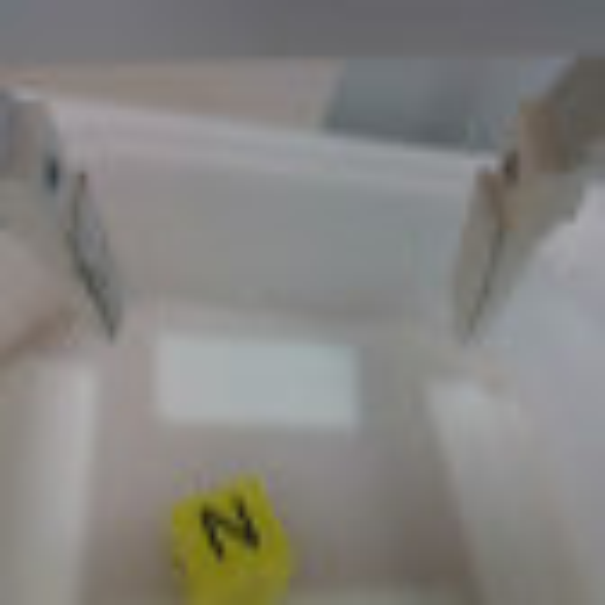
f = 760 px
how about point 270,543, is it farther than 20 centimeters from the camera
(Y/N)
Y.
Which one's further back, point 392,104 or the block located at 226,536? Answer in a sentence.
Point 392,104 is the more distant one.
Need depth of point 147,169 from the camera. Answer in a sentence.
I'd say 30.2 centimeters.
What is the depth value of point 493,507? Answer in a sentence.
I'd estimate 33.4 centimeters.
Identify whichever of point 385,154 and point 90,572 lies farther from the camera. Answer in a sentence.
Point 385,154 is more distant.
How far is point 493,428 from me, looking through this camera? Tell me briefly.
36.3 centimeters, roughly.
